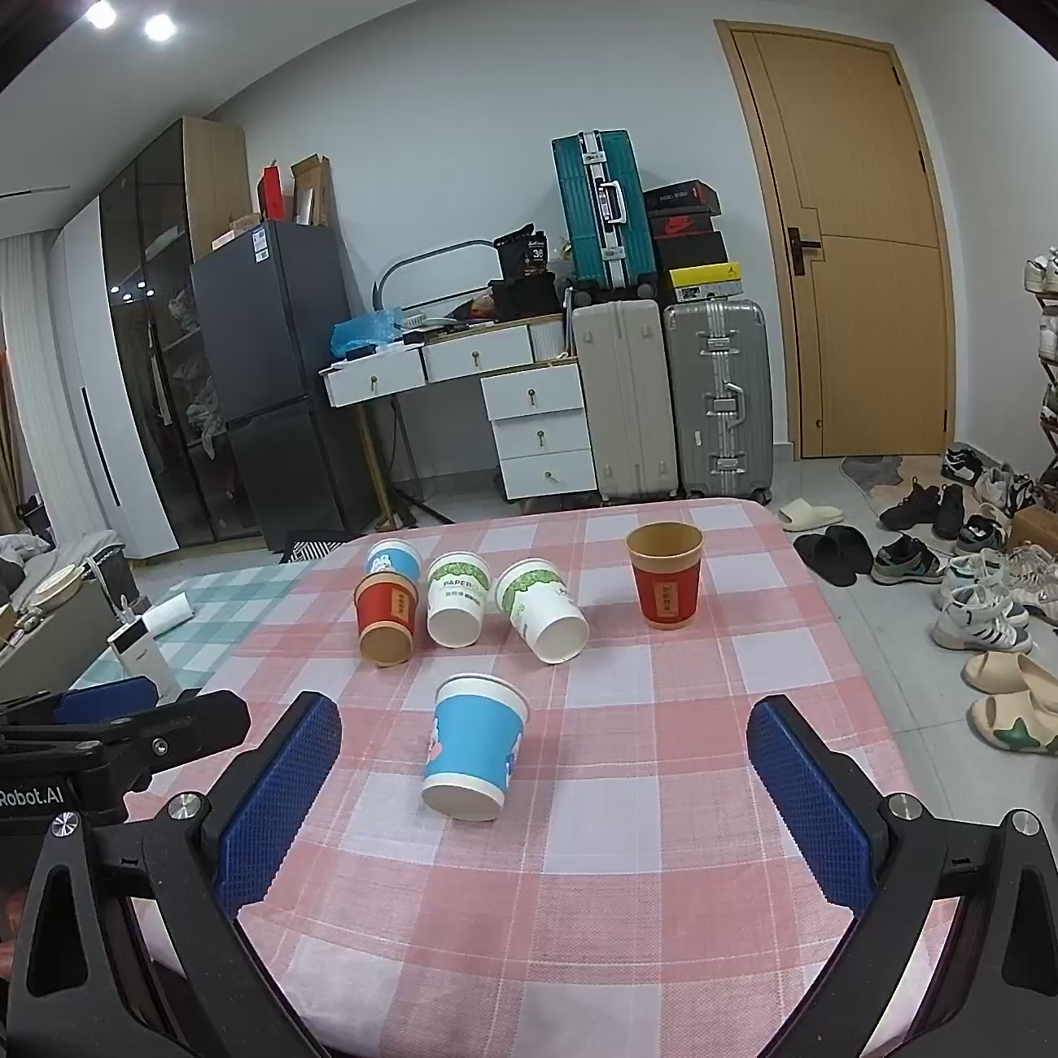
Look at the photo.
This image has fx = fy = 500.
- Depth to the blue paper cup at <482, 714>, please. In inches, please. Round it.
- 13 in
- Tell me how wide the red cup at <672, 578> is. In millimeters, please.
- 60 mm
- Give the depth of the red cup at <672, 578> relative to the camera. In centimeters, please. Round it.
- 44 cm
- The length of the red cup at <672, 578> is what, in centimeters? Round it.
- 10 cm
